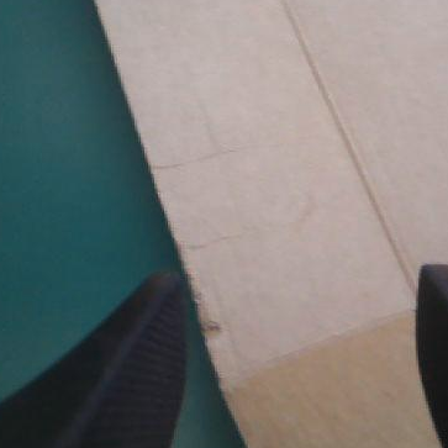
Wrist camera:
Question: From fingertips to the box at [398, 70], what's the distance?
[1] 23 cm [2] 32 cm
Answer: [1] 23 cm

